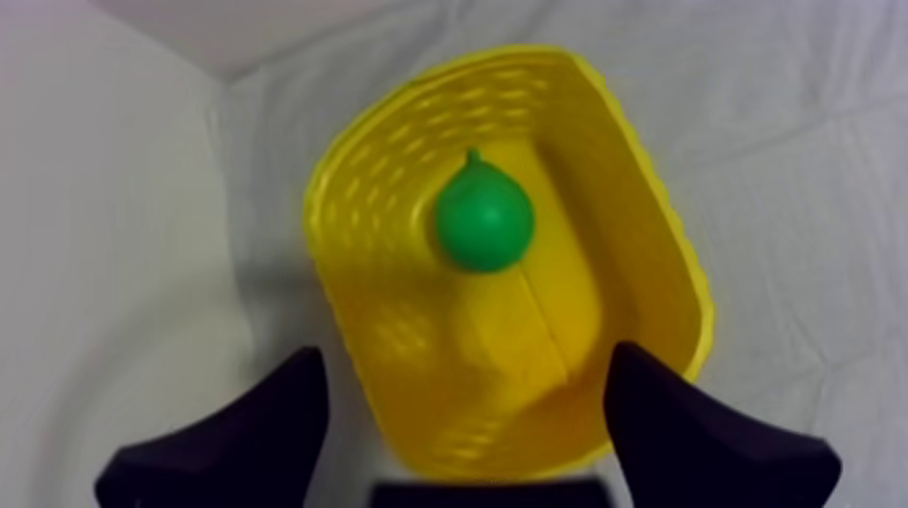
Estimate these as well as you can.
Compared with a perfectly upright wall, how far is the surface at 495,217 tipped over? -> 67 deg.
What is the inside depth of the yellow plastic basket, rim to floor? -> 11.5 centimetres.
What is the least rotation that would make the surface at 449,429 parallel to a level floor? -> 74 deg.
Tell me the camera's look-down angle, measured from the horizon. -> 72 deg.
